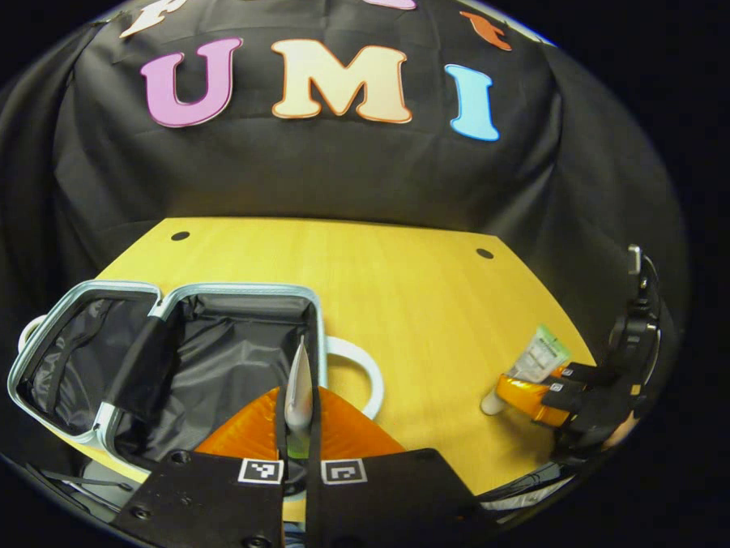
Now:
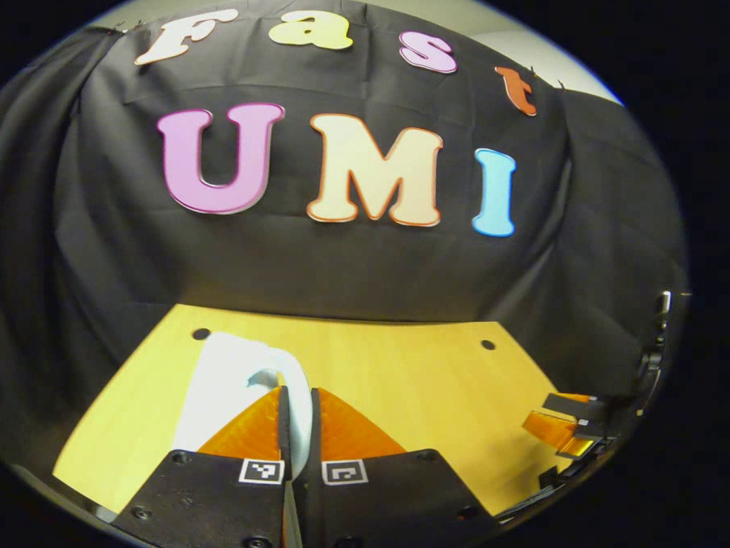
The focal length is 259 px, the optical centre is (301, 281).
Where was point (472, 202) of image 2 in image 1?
[448, 107]
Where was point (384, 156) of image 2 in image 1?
[345, 65]
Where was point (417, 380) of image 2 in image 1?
[395, 274]
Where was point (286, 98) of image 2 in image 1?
[249, 35]
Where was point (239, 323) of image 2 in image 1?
[219, 225]
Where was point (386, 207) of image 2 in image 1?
[352, 105]
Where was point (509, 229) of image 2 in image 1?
[494, 134]
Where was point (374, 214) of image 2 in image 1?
[339, 110]
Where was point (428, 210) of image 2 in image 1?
[397, 108]
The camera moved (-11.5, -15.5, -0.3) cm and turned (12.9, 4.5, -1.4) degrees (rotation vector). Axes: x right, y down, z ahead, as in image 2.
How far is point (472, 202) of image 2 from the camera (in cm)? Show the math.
Match in image 1: (448, 107)
Lens distortion: too large to triangulate
Depth ≈ 57.0 cm
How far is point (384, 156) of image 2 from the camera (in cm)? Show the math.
Match in image 1: (345, 65)
Lens distortion: too large to triangulate
Depth ≈ 52.8 cm
